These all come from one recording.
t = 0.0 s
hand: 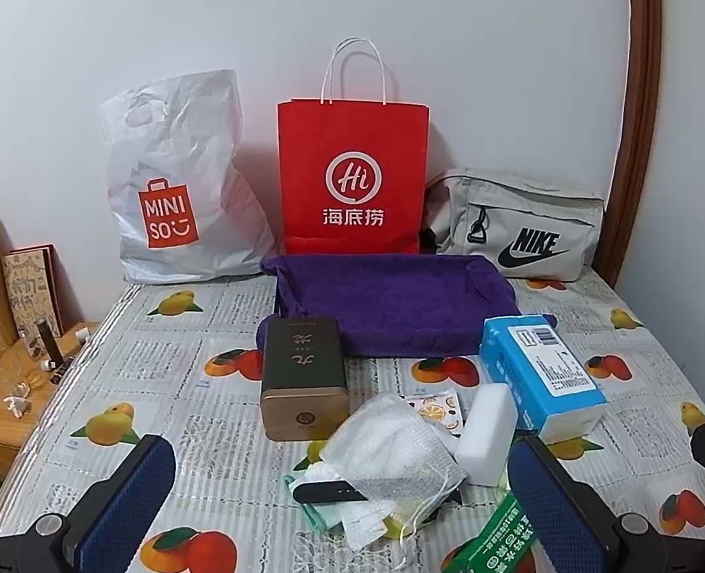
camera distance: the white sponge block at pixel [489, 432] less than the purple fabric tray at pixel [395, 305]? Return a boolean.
True
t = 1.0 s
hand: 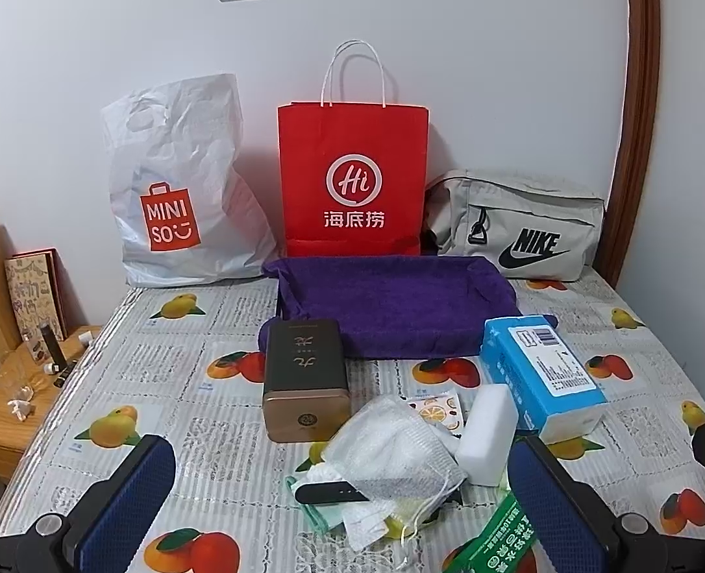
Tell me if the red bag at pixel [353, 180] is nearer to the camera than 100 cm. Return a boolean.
True
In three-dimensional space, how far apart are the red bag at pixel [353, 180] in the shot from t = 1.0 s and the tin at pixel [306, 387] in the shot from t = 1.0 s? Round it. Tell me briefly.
~36 cm
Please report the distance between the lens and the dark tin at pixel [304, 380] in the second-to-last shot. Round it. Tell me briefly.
Looks like 35 cm.
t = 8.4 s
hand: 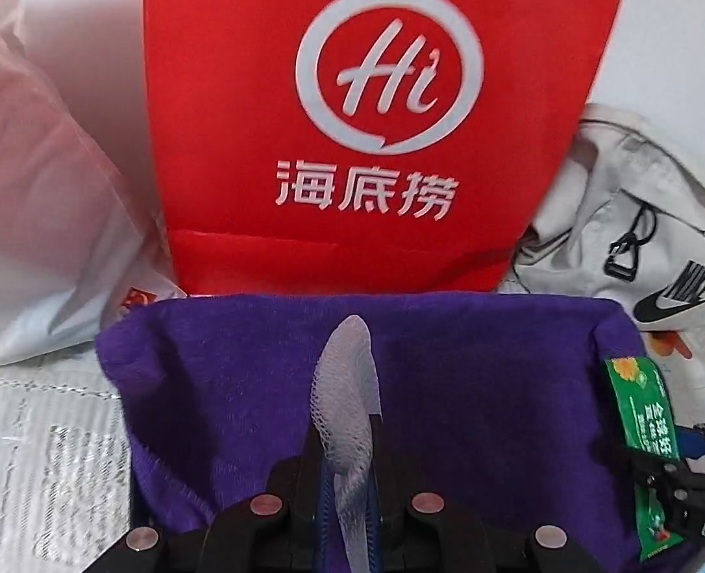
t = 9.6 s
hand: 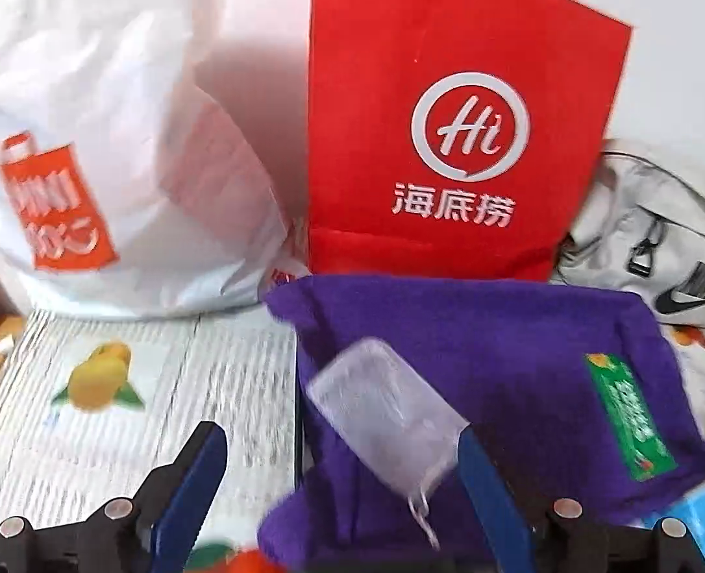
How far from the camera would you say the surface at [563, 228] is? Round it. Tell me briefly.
Around 31 cm.
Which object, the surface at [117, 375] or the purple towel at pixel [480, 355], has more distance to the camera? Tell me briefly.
The purple towel at pixel [480, 355] is deeper.
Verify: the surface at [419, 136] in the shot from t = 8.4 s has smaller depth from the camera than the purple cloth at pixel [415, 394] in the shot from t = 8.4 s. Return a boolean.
True
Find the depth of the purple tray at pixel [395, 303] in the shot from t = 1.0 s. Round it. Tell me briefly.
Roughly 58 cm.
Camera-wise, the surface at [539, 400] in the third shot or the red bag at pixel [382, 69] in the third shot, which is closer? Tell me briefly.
The red bag at pixel [382, 69] in the third shot.
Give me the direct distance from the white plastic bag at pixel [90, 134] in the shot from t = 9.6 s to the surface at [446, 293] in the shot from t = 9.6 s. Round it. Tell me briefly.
It's about 27 cm.
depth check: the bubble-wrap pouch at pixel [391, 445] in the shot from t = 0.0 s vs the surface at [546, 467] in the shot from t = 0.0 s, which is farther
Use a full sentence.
It would be the bubble-wrap pouch at pixel [391, 445] in the shot from t = 0.0 s.
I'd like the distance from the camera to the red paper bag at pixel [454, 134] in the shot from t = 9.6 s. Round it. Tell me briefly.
26 cm, roughly.
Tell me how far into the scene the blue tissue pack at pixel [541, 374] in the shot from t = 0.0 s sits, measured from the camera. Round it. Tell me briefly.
I'd say 37 cm.
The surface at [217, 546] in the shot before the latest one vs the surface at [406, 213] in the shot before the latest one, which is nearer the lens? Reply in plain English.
Closer: the surface at [217, 546] in the shot before the latest one
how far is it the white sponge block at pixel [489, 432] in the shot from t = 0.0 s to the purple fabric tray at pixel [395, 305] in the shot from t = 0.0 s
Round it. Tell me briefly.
It comes to 29 cm.
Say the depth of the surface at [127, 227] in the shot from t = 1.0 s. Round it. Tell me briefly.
Around 55 cm.
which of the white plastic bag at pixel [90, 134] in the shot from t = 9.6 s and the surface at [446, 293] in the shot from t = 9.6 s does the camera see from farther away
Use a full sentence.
I think the surface at [446, 293] in the shot from t = 9.6 s.
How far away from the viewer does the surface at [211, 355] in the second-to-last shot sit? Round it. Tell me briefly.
Somewhere near 20 cm.
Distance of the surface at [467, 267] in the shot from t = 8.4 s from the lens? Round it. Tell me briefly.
Maybe 25 cm.
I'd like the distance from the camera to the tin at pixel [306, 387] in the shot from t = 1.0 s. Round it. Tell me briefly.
Estimated at 35 cm.
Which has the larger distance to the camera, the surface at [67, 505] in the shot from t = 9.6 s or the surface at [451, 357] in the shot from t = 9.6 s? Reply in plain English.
Farther: the surface at [451, 357] in the shot from t = 9.6 s
